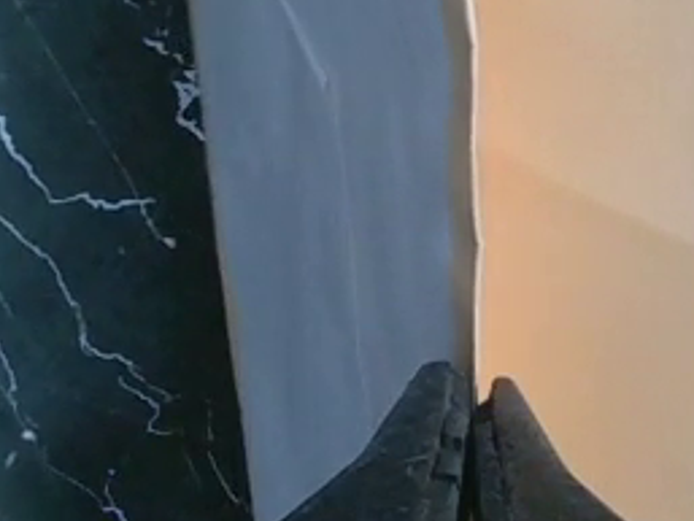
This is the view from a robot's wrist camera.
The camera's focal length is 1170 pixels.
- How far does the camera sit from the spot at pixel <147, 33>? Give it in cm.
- about 25 cm
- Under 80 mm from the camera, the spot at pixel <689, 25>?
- no
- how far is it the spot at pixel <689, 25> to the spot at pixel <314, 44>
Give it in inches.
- about 2 in
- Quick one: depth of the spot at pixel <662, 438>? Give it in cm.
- about 17 cm
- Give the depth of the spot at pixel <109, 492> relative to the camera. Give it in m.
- about 0.24 m
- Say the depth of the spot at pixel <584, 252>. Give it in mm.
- about 173 mm
